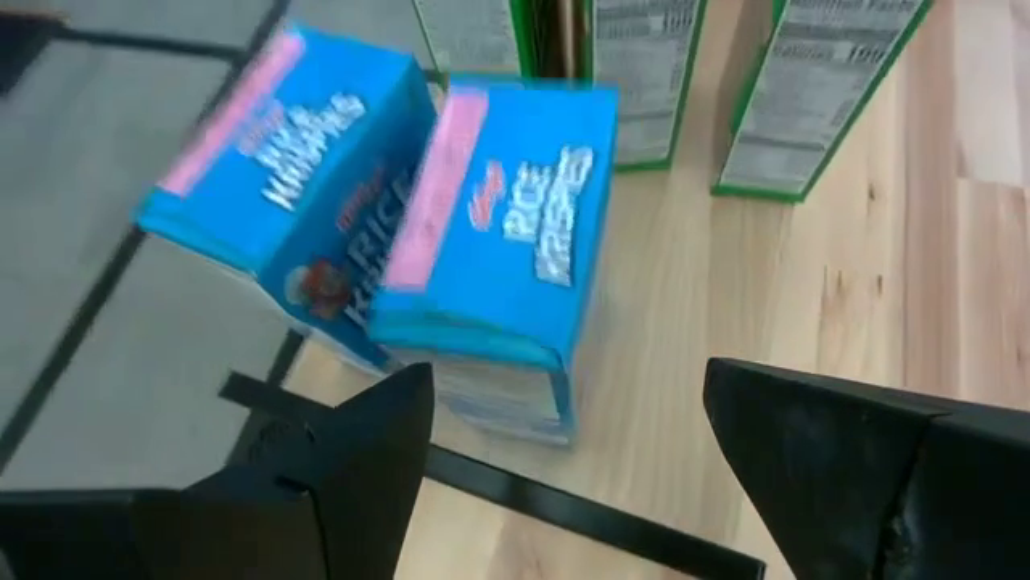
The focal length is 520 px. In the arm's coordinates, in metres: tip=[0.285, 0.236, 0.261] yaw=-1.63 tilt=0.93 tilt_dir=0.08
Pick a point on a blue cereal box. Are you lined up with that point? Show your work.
Blue cereal box: at (280, 194)
Going straight down, the gripper lands at: (568, 385)
Gap right in the picture ≈ -0.066 m
Gap up in the picture ≈ 0.046 m
Picture right, in the arm's axes = (cos(yaw), sin(yaw)) = (cos(-1.63), sin(-1.63)) = (-0.059, -0.998)
Picture up, in the arm's axes = (-sin(yaw), cos(yaw)) = (0.998, -0.059)
Move = gap right × picture right + gap up × picture up = -0.066 × (-0.059, -0.998) + 0.046 × (0.998, -0.059) = (0.050, 0.063) m
Target = tip + move = (0.285, 0.236) + (0.050, 0.063) = (0.335, 0.299) m
Distance to move = √(0.050² + 0.063²) = 0.080 m
Lined up (within 0.02 m)? 0.080 ≥ 0.02, so no
